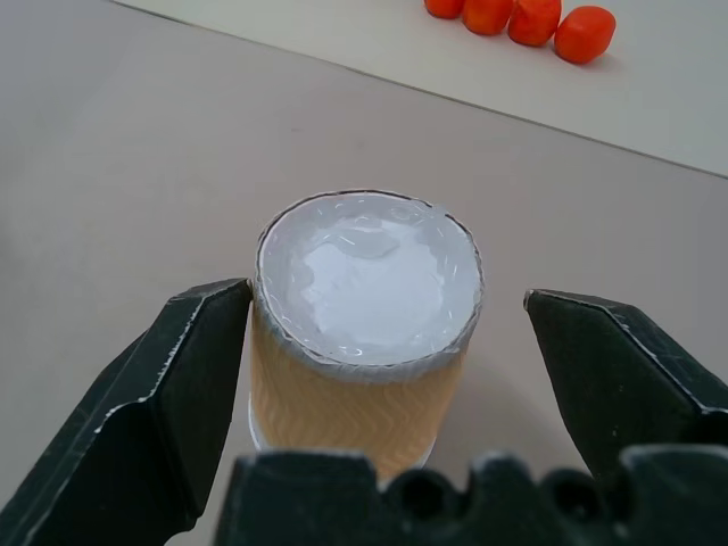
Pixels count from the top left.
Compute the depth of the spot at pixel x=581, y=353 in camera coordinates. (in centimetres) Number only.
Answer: 8.2
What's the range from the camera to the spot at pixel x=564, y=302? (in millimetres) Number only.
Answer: 90
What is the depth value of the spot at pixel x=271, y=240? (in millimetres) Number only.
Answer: 100
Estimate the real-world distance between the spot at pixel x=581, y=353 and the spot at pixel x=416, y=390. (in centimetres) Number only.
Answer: 3.2
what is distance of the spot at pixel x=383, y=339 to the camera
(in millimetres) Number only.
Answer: 88
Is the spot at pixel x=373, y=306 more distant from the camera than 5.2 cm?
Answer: yes
